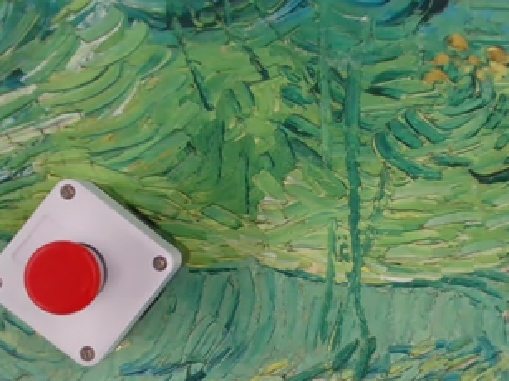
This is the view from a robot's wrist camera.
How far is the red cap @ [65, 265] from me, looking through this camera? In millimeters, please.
The distance between the lens and the red cap @ [65, 265] is 353 mm.
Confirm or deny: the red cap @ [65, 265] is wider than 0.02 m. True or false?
true
